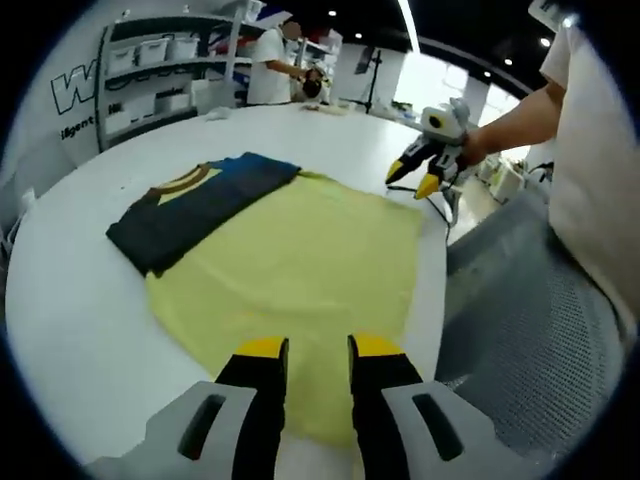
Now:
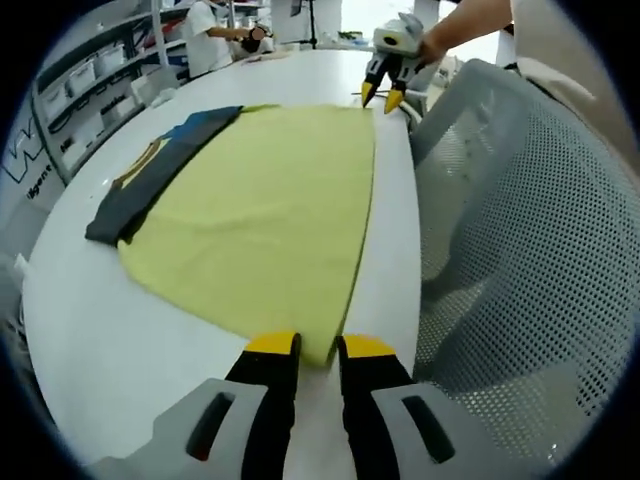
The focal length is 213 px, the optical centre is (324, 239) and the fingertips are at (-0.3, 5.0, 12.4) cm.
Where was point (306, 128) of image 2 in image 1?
[358, 220]
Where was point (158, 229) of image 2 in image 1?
[194, 278]
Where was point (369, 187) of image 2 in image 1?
[404, 310]
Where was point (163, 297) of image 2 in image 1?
[185, 349]
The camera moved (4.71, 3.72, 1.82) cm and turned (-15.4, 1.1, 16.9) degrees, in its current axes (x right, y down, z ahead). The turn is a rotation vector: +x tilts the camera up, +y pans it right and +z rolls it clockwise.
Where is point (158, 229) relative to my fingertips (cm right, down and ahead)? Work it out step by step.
Same point in image 1: (194, 278)
Lens distortion: too large to triangulate
Depth ≈ 17.2 cm
Right of the camera ≈ -17.2 cm
Down from the camera ≈ -1.1 cm
Offset = (right, down, depth) - fingertips = (-17.2, -1.1, 17.2) - (-0.3, 5.0, 12.4) = (-16.9, -6.1, 4.8) cm
Between the fingers? no
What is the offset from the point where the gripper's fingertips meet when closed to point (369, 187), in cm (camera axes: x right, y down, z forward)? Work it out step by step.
Same point in image 1: (404, 310)
Lens distortion: too large to triangulate
Depth ≈ 20.1 cm
Right of the camera ≈ 4.4 cm
Down from the camera ≈ -5.1 cm
Offset = (right, down, depth) - fingertips = (4.4, -5.1, 20.1) - (-0.3, 5.0, 12.4) = (4.7, -10.1, 7.7) cm
Between the fingers? no
